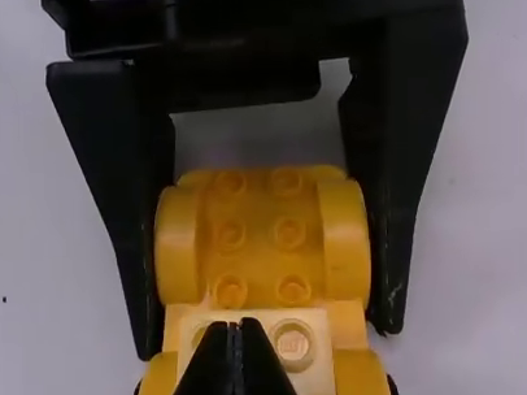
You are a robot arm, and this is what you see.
- fingertips to the yellow wheeled build seen at (261, 254) along approach axis: 0.033 m
- end effector lateral offset to the yellow wheeled build seen at (261, 254): Right 0.006 m
